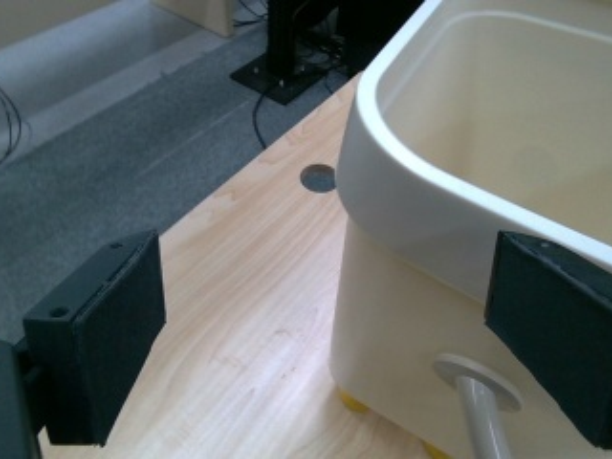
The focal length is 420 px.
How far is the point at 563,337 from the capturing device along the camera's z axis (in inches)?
3.04

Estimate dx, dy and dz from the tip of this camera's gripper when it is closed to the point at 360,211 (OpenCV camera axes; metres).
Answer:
(0.013, -0.013, 0.021)

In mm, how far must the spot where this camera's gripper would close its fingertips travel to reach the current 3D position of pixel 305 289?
318

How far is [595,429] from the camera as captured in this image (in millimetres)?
71

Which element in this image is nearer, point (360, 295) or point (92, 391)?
point (92, 391)

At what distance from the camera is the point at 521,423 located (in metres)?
0.18

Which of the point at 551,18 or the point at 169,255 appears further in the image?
the point at 169,255

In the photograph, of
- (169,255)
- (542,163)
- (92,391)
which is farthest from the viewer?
(169,255)

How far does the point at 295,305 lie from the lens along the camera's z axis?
41.7 cm

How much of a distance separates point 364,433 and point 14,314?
1098 millimetres

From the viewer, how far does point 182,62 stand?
70.71 inches

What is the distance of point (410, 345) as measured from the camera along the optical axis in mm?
194

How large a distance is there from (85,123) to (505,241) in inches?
68.33

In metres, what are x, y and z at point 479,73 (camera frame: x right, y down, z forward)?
(0.100, -0.090, 0.243)

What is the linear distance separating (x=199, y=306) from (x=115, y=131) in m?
1.34

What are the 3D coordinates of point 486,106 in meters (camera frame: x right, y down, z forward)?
(0.109, -0.075, 0.255)

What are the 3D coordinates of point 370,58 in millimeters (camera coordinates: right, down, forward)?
(243, -656, 1598)

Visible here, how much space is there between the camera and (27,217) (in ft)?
4.13

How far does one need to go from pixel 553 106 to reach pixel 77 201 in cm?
138.2

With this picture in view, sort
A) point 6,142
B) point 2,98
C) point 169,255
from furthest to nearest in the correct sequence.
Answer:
point 2,98
point 6,142
point 169,255

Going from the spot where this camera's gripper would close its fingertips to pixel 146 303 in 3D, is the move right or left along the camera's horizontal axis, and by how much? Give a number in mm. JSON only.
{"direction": "left", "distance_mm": 39}

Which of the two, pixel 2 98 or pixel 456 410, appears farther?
pixel 2 98

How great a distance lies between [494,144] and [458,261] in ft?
0.65

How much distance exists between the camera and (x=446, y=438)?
0.26 meters

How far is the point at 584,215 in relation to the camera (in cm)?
26.9

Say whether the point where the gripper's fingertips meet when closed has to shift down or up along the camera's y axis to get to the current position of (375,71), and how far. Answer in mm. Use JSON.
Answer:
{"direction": "up", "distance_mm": 58}

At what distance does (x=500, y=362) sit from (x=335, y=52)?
5.959ft
